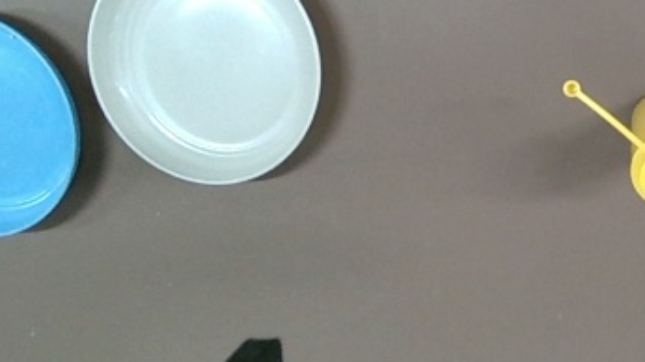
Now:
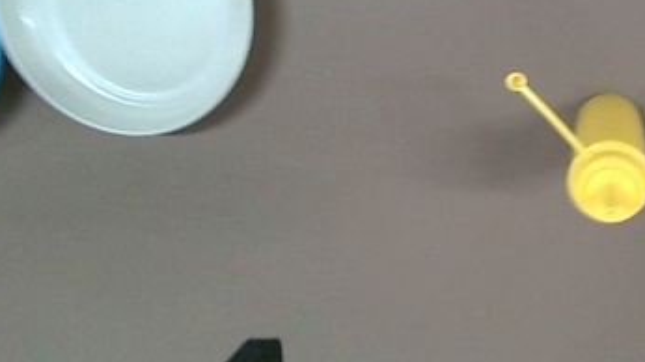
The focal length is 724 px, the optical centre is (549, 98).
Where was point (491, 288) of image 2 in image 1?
[569, 290]
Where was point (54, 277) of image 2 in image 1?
[168, 323]
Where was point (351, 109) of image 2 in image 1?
[419, 136]
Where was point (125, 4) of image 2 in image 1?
[206, 65]
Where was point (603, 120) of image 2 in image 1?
out of view
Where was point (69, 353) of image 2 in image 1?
out of view
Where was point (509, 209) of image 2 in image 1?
[578, 213]
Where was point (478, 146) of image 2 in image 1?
[541, 157]
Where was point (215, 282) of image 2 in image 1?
[313, 313]
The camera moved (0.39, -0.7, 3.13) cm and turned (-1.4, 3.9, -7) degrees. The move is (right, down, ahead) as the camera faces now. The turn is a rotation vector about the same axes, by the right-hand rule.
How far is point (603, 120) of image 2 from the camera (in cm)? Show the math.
Match in image 1: out of view, so can't triangulate
Depth ≈ 46.1 cm
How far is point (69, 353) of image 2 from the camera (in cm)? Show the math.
Match in image 1: out of view, so can't triangulate
Depth ≈ 61.2 cm
